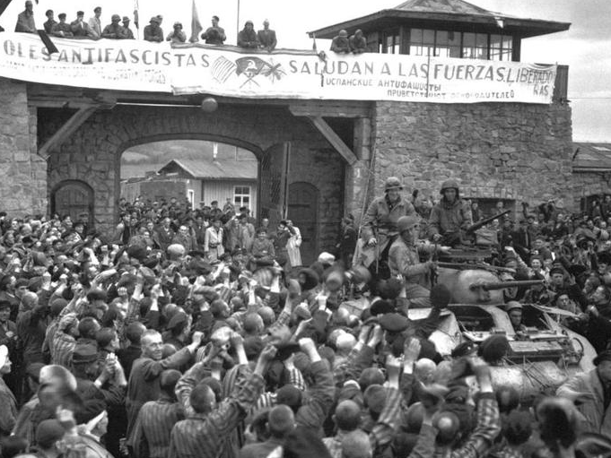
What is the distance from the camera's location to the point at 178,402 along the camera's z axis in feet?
23.1

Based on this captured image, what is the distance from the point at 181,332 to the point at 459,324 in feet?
11.1

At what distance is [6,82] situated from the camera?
2076 centimetres

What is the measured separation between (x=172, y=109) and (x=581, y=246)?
461 inches

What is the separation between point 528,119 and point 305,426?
66.4 feet

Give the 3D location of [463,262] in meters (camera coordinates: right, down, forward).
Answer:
(2.02, 0.42, 11.97)

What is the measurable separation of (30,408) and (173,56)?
15269 millimetres

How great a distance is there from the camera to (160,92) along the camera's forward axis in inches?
866

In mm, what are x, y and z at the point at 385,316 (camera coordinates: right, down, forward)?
(631, 695, 7402)

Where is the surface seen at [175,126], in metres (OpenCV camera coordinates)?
(-3.51, -2.76, 25.13)

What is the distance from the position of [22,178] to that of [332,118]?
8.56m

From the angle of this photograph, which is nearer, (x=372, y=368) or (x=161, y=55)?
(x=372, y=368)

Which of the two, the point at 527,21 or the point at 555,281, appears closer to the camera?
the point at 555,281

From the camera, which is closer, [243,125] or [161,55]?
[161,55]

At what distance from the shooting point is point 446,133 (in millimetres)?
24213

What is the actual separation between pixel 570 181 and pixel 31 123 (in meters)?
14.2

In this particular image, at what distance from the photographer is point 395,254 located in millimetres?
11814

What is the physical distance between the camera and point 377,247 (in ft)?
41.6

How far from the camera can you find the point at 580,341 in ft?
34.8

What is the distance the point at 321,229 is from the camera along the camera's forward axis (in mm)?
26383

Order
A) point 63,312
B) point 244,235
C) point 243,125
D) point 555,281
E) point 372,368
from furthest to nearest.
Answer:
point 243,125
point 244,235
point 555,281
point 63,312
point 372,368

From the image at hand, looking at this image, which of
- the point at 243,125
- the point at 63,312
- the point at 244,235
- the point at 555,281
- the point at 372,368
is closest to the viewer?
the point at 372,368

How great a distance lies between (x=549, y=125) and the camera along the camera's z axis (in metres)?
25.2
